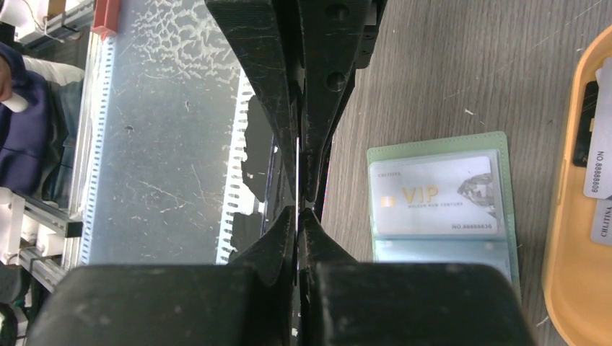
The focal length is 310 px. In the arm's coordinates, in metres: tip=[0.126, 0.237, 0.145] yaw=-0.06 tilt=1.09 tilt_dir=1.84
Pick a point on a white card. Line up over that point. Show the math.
White card: pixel (434, 194)
Spot straight below the gripper: (380, 214)
Error right in the image ≈ 0.043 m
Error up in the image ≈ 0.015 m
Image right, in the arm's axes = (cos(yaw), sin(yaw)) = (cos(-0.06), sin(-0.06)) = (0.998, -0.060)
Image up, in the arm's axes = (-sin(yaw), cos(yaw)) = (0.060, 0.998)
Move = error right × image right + error up × image up = 0.043 × (0.998, -0.060) + 0.015 × (0.060, 0.998) = (0.044, 0.012) m
New position = tip + move = (0.126, 0.237) + (0.044, 0.012) = (0.170, 0.249) m
Length of the move = √(0.044² + 0.012²) = 0.046 m
Already lined up (within 0.02 m)? 0.046 ≥ 0.02, so no
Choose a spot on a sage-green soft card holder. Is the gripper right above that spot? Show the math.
Sage-green soft card holder: pixel (487, 249)
Spot straight below the gripper: (380, 214)
Error right in the image ≈ 0.075 m
Error up in the image ≈ -0.024 m
Image right, in the arm's axes = (cos(yaw), sin(yaw)) = (cos(-0.06), sin(-0.06)) = (0.998, -0.060)
Image up, in the arm's axes = (-sin(yaw), cos(yaw)) = (0.060, 0.998)
Move = error right × image right + error up × image up = 0.075 × (0.998, -0.060) + (-0.024) × (0.060, 0.998) = (0.073, -0.028) m
New position = tip + move = (0.126, 0.237) + (0.073, -0.028) = (0.199, 0.209) m
Length of the move = √(0.073² + (-0.028)²) = 0.078 m
Lined up (within 0.02 m)? 0.078 ≥ 0.02, so no
